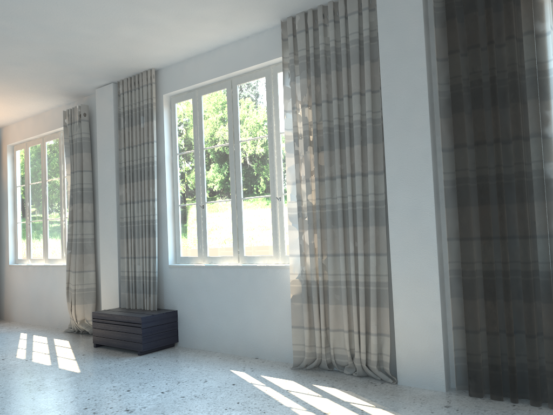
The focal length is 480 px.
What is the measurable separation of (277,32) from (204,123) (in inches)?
52.0

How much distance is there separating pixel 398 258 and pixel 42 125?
599cm

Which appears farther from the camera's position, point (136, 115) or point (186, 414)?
point (136, 115)

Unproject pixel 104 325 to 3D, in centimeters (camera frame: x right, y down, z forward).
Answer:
(-196, 127, 545)

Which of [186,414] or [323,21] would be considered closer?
[186,414]

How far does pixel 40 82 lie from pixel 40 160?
196cm

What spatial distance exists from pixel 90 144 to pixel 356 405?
4.98m

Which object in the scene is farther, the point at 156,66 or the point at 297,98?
the point at 156,66

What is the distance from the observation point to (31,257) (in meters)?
7.68

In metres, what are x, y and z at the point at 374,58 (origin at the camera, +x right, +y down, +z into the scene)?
(0.82, -1.29, 3.99)

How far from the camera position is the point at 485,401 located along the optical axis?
330cm

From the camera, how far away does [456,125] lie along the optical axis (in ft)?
11.4

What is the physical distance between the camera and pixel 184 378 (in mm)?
4161

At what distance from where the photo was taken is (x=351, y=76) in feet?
13.3

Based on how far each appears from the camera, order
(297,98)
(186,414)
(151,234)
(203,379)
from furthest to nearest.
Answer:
(151,234), (297,98), (203,379), (186,414)

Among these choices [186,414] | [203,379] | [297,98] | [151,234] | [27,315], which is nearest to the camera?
[186,414]

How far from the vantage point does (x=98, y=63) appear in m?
5.40

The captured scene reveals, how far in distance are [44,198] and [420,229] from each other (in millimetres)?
6074

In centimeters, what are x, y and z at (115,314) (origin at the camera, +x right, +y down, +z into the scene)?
(-178, 112, 532)

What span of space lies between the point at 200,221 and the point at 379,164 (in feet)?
7.44

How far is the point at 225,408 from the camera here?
3.38 m

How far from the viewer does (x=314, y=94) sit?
427cm

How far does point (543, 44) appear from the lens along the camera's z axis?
3264 millimetres
